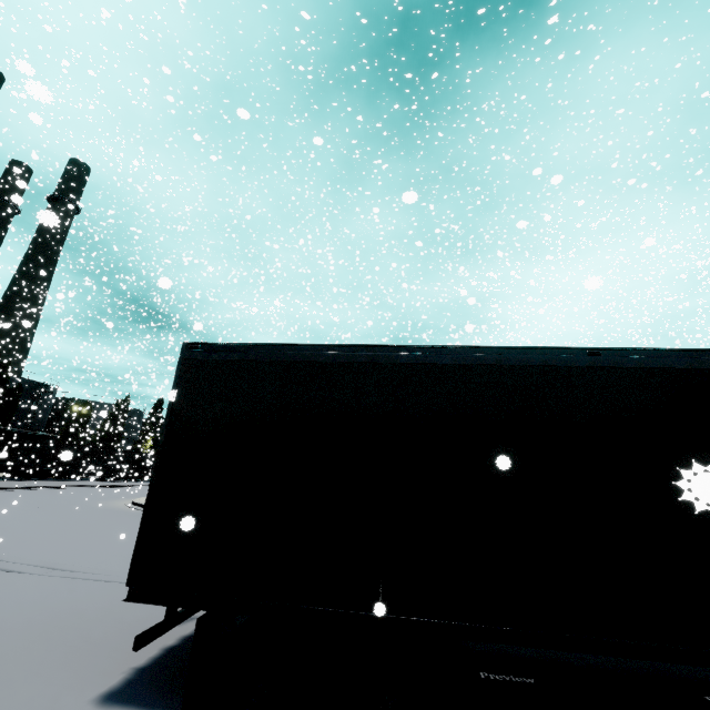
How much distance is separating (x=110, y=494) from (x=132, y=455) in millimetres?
24955

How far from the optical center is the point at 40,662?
3971 millimetres

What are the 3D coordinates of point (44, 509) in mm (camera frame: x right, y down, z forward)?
(-16281, 8126, 18641)

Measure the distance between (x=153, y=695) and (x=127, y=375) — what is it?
1332 centimetres

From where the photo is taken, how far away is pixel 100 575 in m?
7.18

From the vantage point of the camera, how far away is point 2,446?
37188mm

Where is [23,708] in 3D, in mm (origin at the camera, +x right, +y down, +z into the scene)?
(-3024, 3227, 3242)

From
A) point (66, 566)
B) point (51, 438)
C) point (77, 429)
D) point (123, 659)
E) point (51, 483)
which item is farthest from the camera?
point (77, 429)

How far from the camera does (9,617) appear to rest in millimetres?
5082

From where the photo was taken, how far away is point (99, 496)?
2831cm

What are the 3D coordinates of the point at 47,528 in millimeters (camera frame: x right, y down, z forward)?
(-11626, 6556, 13406)

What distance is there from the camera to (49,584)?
21.5 feet

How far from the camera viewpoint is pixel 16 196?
4.22 m

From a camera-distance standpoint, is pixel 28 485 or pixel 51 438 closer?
pixel 28 485

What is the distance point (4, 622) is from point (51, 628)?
2.37 feet

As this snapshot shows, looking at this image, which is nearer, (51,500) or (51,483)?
(51,500)

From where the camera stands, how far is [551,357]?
3.99 m

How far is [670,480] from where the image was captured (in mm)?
3467

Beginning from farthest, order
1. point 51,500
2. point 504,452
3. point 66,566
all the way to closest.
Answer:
1. point 51,500
2. point 66,566
3. point 504,452

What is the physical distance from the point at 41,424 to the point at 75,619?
68916 millimetres

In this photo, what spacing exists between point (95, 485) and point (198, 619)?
43.9 metres

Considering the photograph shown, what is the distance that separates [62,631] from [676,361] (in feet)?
27.1

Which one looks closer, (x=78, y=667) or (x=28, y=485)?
(x=78, y=667)
